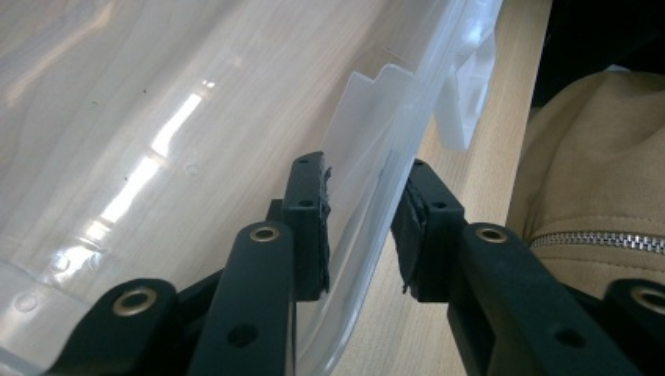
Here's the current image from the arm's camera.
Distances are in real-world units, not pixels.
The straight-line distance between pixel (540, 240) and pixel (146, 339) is 7.7 in.
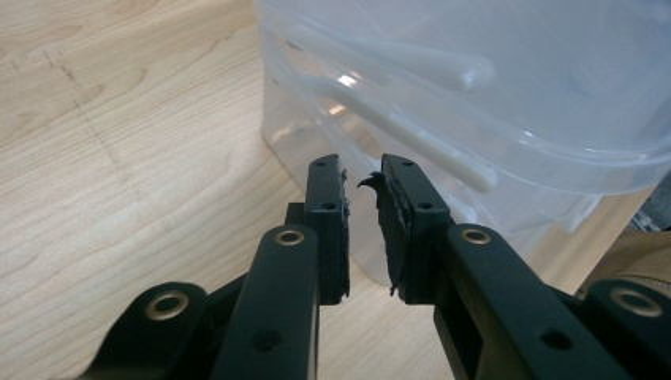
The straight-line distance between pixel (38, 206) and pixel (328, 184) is 8.9 in.
